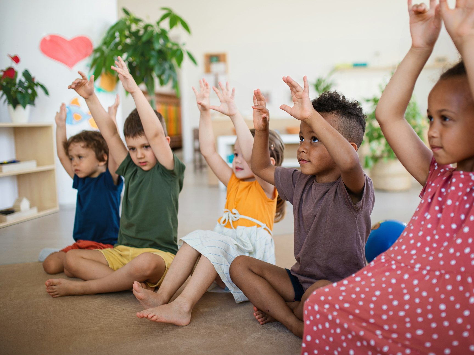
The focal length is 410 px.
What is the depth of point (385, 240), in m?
1.804
